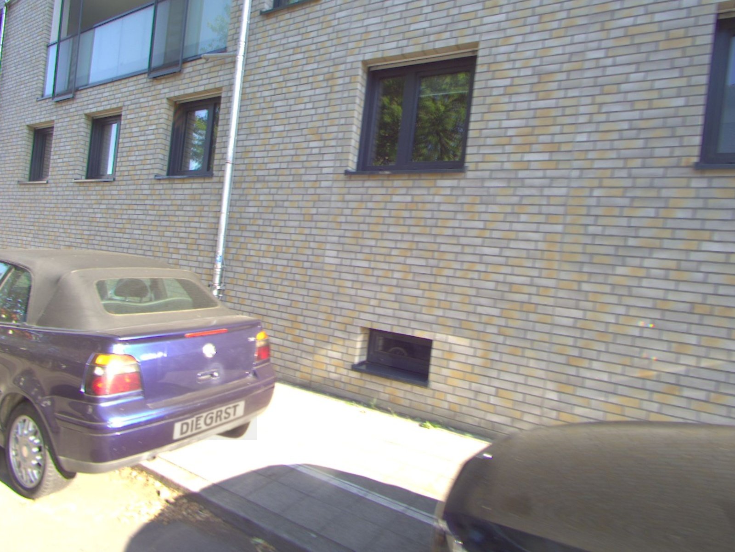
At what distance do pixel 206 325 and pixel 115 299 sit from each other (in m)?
0.60

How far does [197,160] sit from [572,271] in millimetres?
6199

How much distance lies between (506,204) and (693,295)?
168cm

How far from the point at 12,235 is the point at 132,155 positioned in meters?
4.87

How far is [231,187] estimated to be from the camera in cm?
630

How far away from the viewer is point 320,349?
17.5ft

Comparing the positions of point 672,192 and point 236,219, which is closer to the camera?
point 672,192

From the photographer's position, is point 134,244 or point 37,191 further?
point 37,191

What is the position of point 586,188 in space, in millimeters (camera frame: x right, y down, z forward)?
(1920, -739, 4045)

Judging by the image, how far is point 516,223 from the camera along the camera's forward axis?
436 centimetres

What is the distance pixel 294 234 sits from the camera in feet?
18.5

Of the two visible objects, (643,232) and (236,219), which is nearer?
(643,232)

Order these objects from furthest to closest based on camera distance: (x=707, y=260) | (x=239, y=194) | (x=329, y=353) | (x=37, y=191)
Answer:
(x=37, y=191) → (x=239, y=194) → (x=329, y=353) → (x=707, y=260)

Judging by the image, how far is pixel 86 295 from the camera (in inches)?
112

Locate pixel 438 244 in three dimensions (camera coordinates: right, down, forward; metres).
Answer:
(0.74, -0.31, 4.72)

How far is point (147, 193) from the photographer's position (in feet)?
24.4

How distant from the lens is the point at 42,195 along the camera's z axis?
9.50 metres

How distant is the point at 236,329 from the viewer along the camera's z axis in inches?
125

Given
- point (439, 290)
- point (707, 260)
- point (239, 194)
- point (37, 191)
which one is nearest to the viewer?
point (707, 260)

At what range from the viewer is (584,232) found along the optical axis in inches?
160

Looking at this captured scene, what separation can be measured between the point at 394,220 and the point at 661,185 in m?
2.43

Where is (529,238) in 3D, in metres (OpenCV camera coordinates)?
(1.51, -0.33, 4.27)

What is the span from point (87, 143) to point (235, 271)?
5.18m
